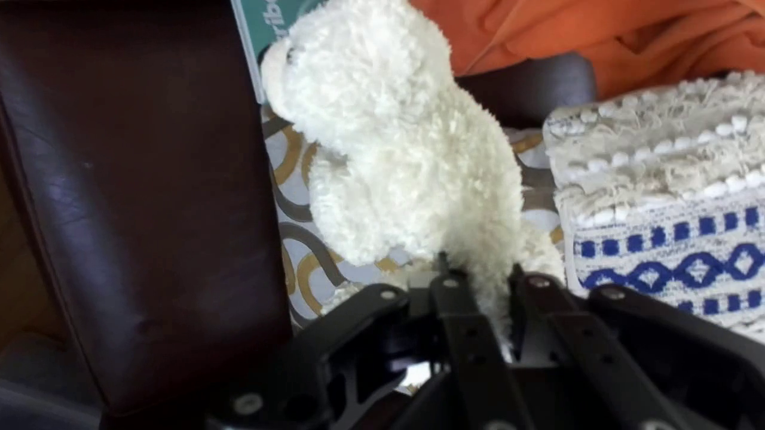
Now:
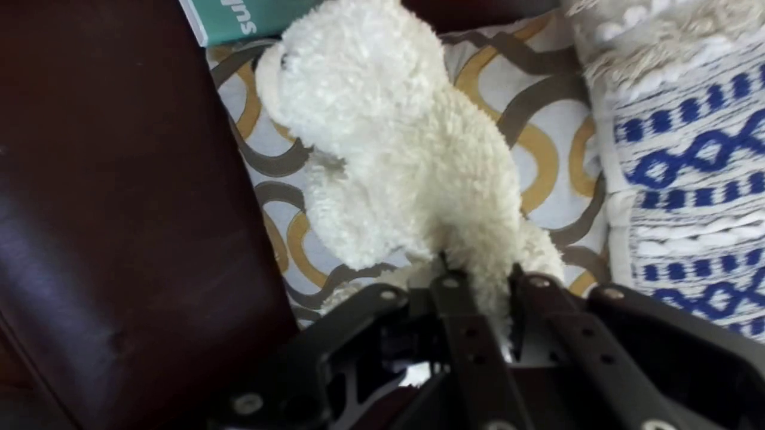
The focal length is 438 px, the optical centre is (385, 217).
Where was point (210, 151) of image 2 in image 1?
[249, 186]
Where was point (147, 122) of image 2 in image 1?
[203, 156]
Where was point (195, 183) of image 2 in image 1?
[232, 209]
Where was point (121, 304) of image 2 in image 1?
[154, 298]
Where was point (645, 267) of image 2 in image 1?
hidden
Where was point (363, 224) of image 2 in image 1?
moved
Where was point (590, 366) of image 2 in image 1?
on the gripper
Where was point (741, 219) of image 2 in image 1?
hidden
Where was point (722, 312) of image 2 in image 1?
hidden
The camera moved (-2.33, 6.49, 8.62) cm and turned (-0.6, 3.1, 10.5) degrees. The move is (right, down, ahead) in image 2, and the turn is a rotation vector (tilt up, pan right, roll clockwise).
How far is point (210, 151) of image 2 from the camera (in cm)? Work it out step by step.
In image 1: (249, 186)
Lens distortion: small
With the camera's turn undone = (249, 186) rotated by (0.6, -3.1, -10.5) degrees = (219, 209)
Parallax in y = 209 - 151 = 58 px
Pixels from centre = 209 - 217 = -8 px
Depth = (focal length * move down - pixels from centre * move ahead) / parallax = (438 * 6.49 - (-8) * 8.62) / 58 = (2842.62 - (-68.96)) / 58 = 2911.58 / 58 = 50.2 cm
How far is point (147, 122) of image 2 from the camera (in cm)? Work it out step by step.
In image 1: (203, 156)
Lens distortion: small
With the camera's turn undone = (203, 156) rotated by (0.6, -3.1, -10.5) degrees = (166, 187)
Parallax in y = 187 - 122 = 65 px
Pixels from centre = 187 - 217 = -30 px
Depth = (focal length * move down - pixels from centre * move ahead) / parallax = (438 * 6.49 - (-30) * 8.62) / 65 = (2842.62 - (-258.6)) / 65 = 3101.22 / 65 = 47.7 cm
